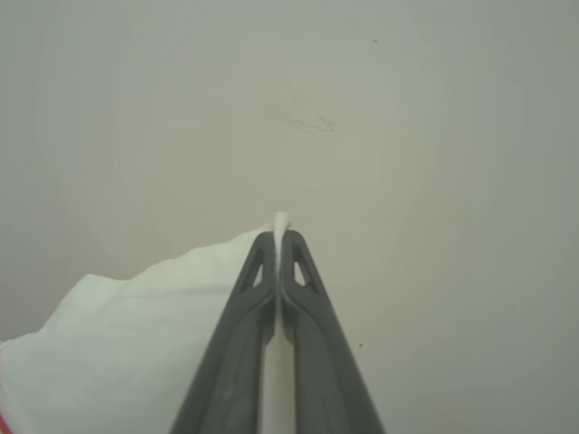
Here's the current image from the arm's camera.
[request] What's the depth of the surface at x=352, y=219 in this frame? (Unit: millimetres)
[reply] Depth: 390 millimetres.
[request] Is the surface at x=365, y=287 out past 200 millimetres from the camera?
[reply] yes
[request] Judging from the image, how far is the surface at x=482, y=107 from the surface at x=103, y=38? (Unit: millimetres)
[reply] Close to 426 millimetres.
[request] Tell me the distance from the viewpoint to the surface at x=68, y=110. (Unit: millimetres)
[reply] 414 millimetres, roughly.
